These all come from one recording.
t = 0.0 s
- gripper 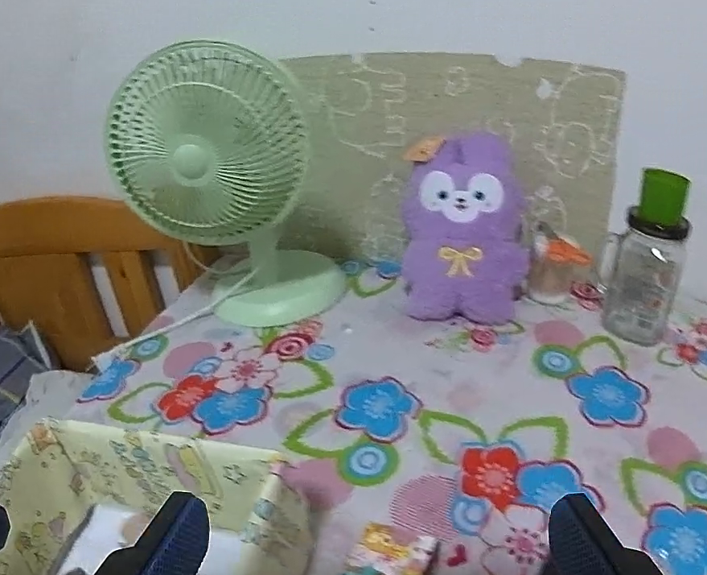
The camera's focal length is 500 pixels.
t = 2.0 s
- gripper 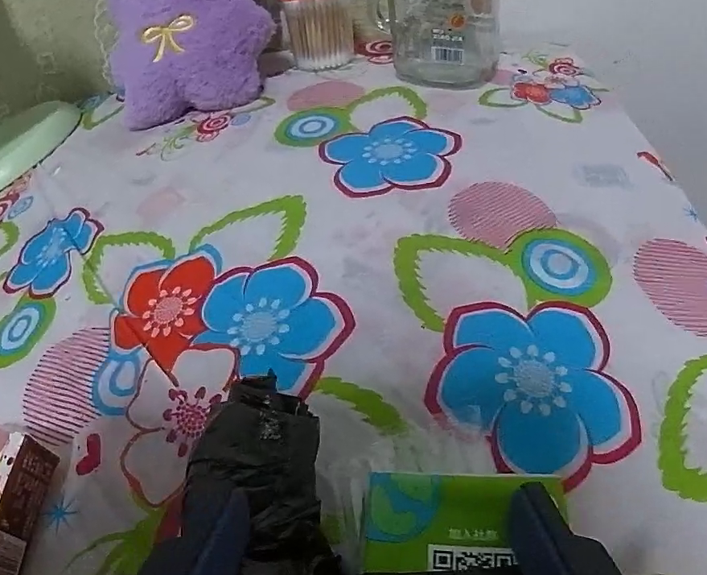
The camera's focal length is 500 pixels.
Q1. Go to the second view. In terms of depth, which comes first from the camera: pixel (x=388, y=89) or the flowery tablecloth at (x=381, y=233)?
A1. The flowery tablecloth at (x=381, y=233) is the nearer one.

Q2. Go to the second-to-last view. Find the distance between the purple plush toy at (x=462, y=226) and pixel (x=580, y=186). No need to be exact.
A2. It's about 188 mm.

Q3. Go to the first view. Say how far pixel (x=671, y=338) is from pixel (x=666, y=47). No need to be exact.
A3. Just about 358 mm.

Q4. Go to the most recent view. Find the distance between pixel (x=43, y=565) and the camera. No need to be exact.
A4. About 143 mm from the camera.

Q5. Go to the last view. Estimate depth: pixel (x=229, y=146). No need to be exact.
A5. It's roughly 333 mm from the lens.

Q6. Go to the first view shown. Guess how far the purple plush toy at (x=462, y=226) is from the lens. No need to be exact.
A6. 531 mm, roughly.

